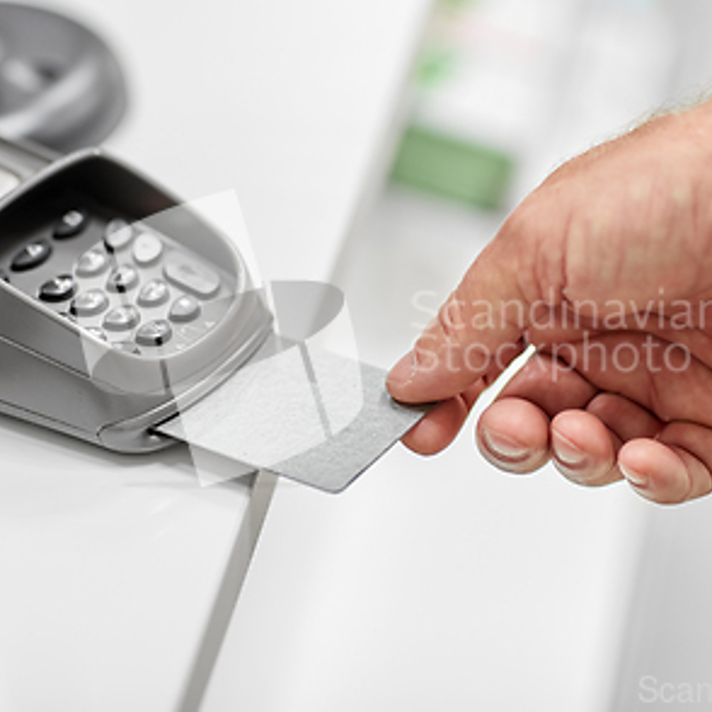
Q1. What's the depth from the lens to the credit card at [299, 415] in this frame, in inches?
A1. 17.5in or so.

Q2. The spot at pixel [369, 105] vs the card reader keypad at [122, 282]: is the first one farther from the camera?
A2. Yes

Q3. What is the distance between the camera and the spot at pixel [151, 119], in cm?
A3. I'd say 57.4cm.

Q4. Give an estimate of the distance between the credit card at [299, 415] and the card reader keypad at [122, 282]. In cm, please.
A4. Roughly 5.8cm.

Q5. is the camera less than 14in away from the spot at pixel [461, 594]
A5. No

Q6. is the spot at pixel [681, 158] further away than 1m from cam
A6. No

